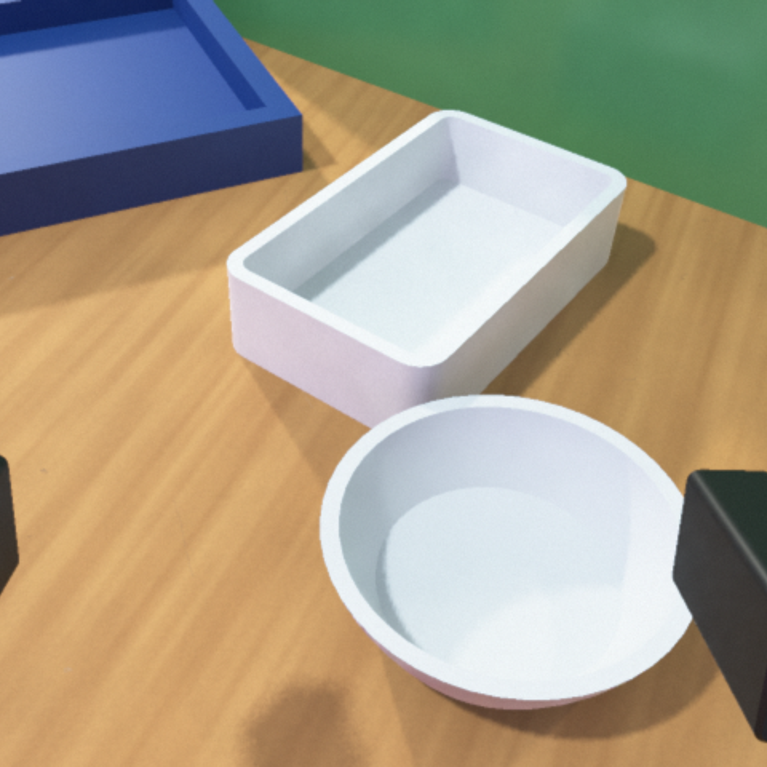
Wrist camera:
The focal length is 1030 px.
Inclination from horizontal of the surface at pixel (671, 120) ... 90°
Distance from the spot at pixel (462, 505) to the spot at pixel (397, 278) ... 6.6 cm
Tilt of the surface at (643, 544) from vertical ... 25°
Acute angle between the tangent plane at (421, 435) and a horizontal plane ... 69°
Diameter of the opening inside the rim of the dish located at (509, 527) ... 5.5 cm
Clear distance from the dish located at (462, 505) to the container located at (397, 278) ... 0.5 cm
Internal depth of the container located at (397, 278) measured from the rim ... 1.8 cm
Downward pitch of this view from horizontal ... 44°
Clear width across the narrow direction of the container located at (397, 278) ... 4.6 cm
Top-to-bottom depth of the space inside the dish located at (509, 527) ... 1.5 cm
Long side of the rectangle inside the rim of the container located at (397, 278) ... 7.8 cm
